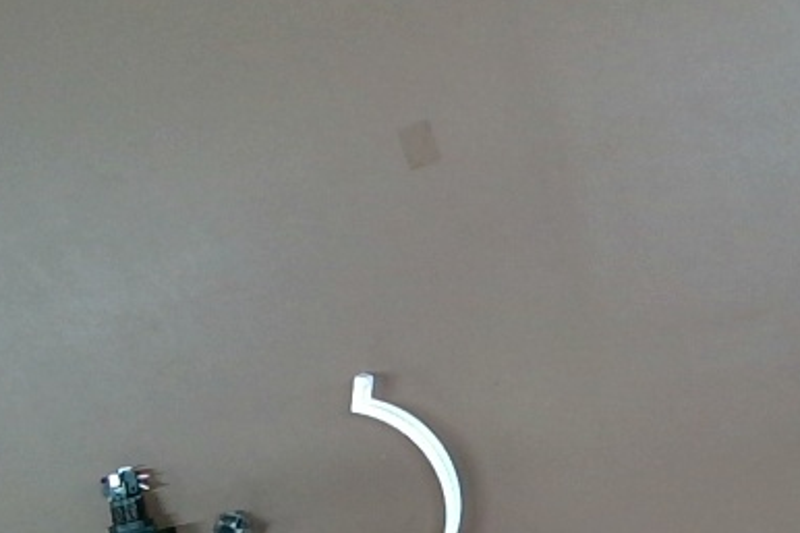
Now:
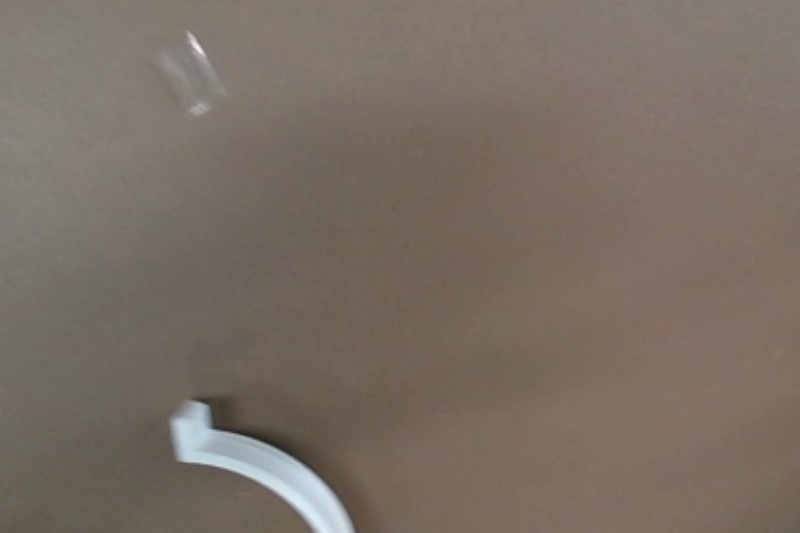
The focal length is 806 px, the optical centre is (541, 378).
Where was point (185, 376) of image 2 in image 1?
[362, 355]
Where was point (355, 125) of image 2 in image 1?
[520, 186]
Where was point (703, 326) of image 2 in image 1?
[746, 352]
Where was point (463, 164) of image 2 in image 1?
[588, 219]
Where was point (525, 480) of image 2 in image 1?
[603, 467]
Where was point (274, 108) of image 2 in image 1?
[469, 171]
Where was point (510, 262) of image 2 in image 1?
[612, 290]
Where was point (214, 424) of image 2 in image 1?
[375, 395]
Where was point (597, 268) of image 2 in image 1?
[673, 301]
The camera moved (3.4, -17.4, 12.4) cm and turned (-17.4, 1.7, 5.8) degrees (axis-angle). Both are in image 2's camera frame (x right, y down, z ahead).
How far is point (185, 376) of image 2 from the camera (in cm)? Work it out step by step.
Match in image 1: (362, 355)
Lens distortion: small
Corrected for the turn = (362, 355) rotated by (17.4, -1.7, -5.8) degrees = (312, 121)
Shift in y = 121 − 376 = -255 px
Pixels from centre = 121 − 378 = -257 px
Depth = (focal length × move down − pixels from centre × move ahead) / shift = (806 × (-17.4) − (-257) × 12.4) / (-255) = (-14024.4 − (-3186.8)) / (-255) = -10837.6 / (-255) = 42.5 cm
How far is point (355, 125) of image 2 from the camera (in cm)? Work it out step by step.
Match in image 1: (520, 186)
Lens distortion: small
Corrected for the turn = (520, 186) rotated by (17.4, -1.7, -5.8) degrees = (456, -98)
Shift in y = -98 − 125 = -223 px
Pixels from centre = -98 − 378 = -476 px
Depth = (focal length × move down − pixels from centre × move ahead) / shift = (806 × (-17.4) − (-476) × 12.4) / (-223) = (-14024.4 − (-5902.4)) / (-223) = -8122 / (-223) = 36.4 cm
